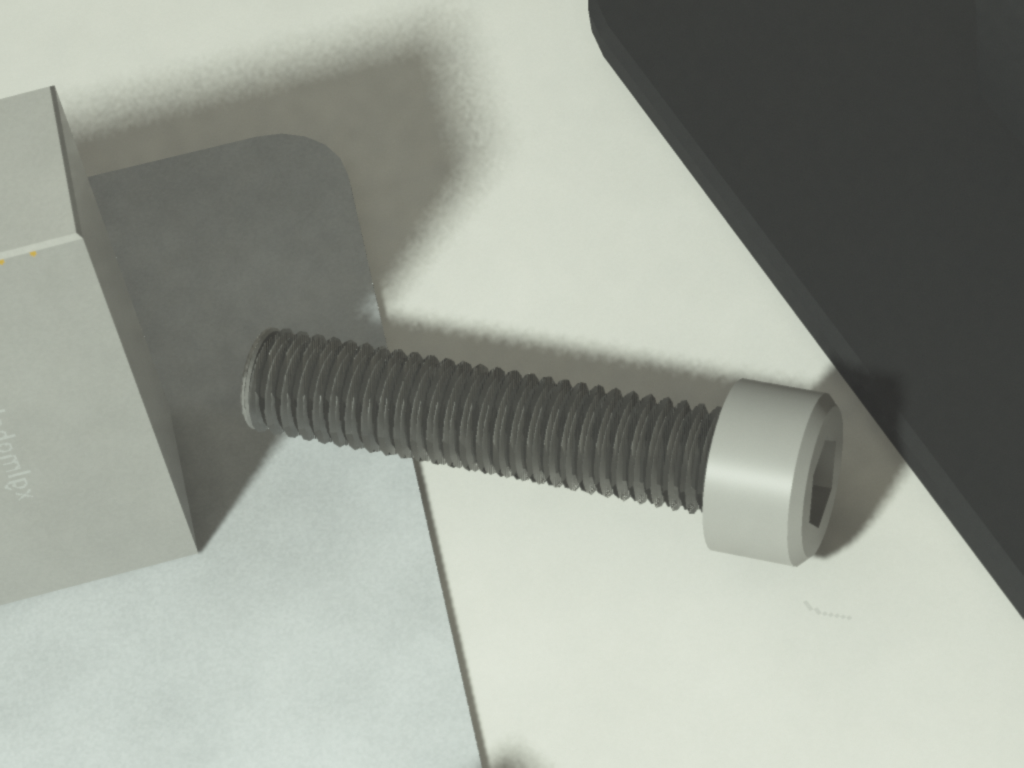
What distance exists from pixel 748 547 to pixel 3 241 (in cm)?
13.8

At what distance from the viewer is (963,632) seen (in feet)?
1.797

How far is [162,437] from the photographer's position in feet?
1.855

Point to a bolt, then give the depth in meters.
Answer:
(568, 435), 0.557 meters

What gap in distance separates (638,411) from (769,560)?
35 mm

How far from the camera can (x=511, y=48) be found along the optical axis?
2.139 feet

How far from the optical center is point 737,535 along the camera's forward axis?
544 millimetres

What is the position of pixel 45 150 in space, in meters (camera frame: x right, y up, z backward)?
(-0.077, 0.039, -0.522)

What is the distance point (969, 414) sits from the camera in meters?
0.565

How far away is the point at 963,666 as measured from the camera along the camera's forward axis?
544 mm

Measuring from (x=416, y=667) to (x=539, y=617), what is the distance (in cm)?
2.4

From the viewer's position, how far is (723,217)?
612mm

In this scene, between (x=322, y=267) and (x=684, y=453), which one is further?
(x=322, y=267)

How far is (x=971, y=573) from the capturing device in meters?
0.555

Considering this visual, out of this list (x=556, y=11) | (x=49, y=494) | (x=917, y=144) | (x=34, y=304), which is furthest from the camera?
(x=556, y=11)

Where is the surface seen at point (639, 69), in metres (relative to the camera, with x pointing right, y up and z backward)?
(0.026, 0.063, -0.629)

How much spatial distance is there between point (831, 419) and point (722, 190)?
0.247 feet

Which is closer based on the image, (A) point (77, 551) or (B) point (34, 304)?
(B) point (34, 304)
